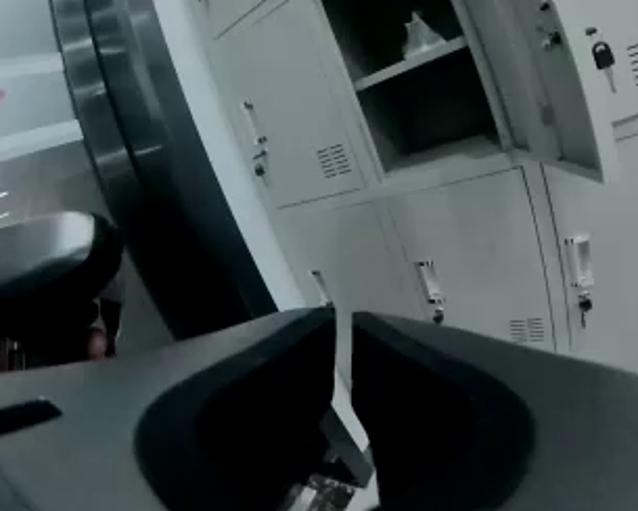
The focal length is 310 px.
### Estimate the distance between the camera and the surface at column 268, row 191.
~0.792 m

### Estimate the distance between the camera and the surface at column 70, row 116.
~0.643 m

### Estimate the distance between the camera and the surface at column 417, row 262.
~0.663 m

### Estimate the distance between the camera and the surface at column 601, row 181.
~0.226 m

